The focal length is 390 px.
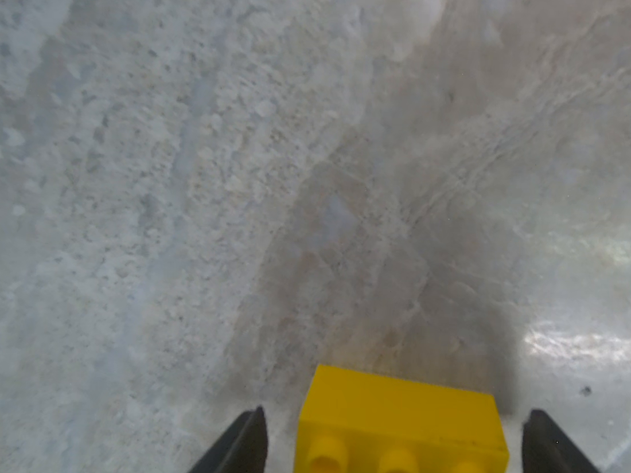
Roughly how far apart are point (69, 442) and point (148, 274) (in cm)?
6.0

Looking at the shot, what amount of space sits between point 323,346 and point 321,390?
11 millimetres

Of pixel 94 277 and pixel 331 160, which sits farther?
pixel 94 277

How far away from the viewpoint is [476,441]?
0.084 meters

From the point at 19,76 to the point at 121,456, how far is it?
3.97 inches

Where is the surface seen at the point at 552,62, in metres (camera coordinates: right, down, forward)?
(0.051, -0.035, 0.073)

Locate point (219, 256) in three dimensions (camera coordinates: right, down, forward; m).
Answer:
(-0.023, 0.004, 0.106)

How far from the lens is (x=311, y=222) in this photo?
0.319 ft

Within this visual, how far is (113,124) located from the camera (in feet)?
0.335

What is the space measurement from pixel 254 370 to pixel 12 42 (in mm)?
93

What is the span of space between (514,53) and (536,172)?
26 millimetres

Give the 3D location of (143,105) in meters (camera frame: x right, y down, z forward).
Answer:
(-0.039, -0.029, 0.099)

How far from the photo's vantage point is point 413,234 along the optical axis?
92mm

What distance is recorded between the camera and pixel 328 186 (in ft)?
0.307

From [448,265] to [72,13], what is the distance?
0.102 metres

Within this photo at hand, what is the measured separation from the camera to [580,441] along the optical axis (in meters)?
0.096

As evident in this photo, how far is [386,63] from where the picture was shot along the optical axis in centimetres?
8.2

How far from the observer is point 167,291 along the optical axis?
0.368 feet

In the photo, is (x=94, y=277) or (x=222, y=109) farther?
(x=94, y=277)

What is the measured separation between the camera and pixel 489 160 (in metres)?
0.082

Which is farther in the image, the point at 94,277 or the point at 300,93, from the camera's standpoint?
the point at 94,277
